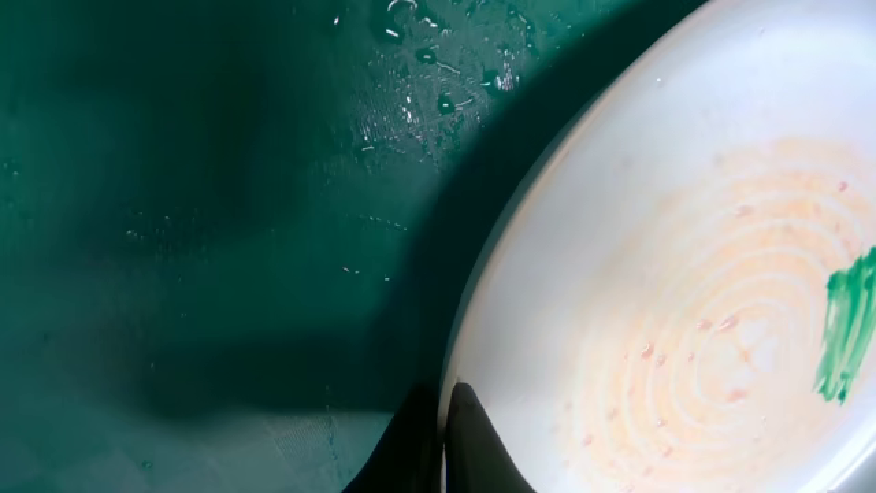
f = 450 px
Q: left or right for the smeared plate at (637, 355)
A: right
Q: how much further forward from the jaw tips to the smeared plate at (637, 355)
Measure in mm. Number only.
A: 14
